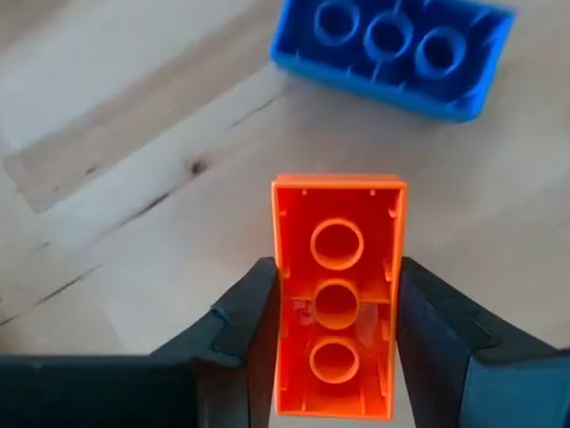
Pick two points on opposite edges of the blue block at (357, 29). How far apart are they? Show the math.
Actual span ≈ 6.4 cm
Endpoints: (284, 8), (495, 69)
Span in pixels = √((495 - 284)² + (69 - 8)²) = 220 px
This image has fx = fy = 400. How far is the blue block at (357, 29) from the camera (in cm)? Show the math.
Distance from the camera = focal length · actual span / span in pixels = 400 · 6.4 / 220 = 11.6 cm
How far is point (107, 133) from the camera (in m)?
0.14
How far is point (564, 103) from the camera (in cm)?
13.0
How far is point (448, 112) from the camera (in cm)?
11.8
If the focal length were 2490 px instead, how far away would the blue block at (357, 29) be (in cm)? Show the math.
Distance from the camera = focal length · actual span / span in pixels = 2490 · 6.4 / 220 = 72.4 cm
